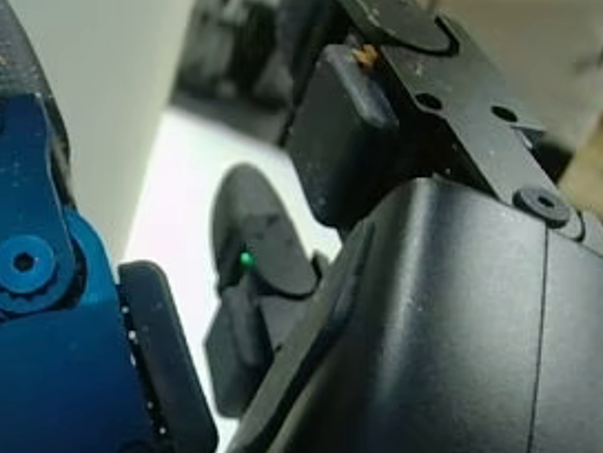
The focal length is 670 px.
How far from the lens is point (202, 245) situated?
41.1 cm

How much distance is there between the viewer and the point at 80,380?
2.61 inches

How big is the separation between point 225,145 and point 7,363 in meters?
0.554

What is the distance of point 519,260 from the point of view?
0.249 ft

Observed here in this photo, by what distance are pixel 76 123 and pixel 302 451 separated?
0.579 feet

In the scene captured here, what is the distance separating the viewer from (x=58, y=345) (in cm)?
6.7

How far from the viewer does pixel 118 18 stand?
0.674 feet

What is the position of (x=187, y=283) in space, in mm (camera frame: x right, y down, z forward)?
(-63, 31, 363)

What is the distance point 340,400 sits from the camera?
0.201ft

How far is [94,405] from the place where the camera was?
0.216ft

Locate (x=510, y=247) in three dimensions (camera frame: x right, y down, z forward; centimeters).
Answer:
(2.2, 0.3, 7.7)

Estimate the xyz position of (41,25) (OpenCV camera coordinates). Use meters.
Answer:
(-0.075, -0.058, 0.194)

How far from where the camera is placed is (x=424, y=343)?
64 millimetres

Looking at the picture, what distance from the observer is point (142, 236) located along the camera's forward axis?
39.2 cm
